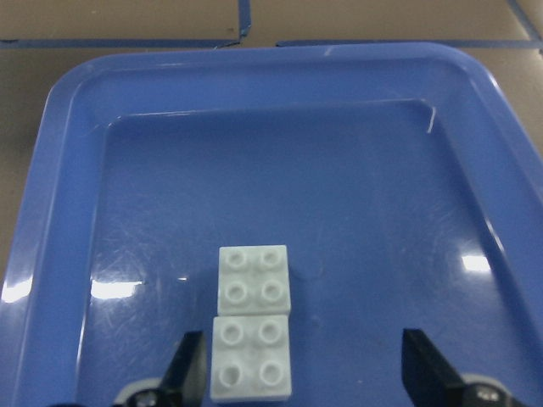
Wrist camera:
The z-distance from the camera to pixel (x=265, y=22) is 318 mm.
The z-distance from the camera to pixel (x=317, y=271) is 205 mm.
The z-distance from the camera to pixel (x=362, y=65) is 255 mm.
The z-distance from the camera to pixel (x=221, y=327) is 168 mm.
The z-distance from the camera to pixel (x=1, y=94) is 262 mm.
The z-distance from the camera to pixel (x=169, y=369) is 123 mm.
